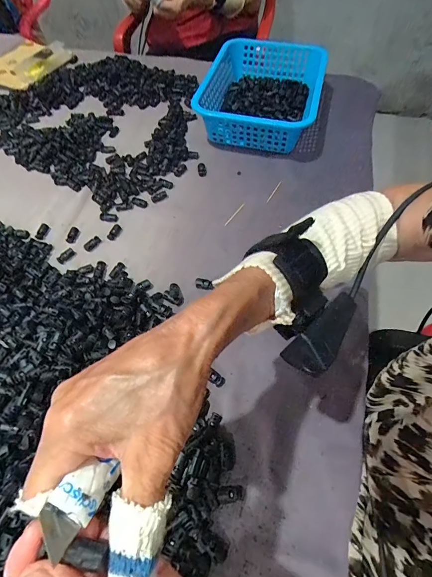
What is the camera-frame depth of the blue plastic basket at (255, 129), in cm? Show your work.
Opposite edges: (191, 99), (320, 98)
Real size parallel to the image plane ≈ 26.4 cm
Apparent size = √((320 − 191)² + (99 − 98)²) = 129 px
Focal length ≈ 330 px
Depth = focal length × real size ÷ apparent size = 330 × 26.4 ÷ 129 = 67.5 cm
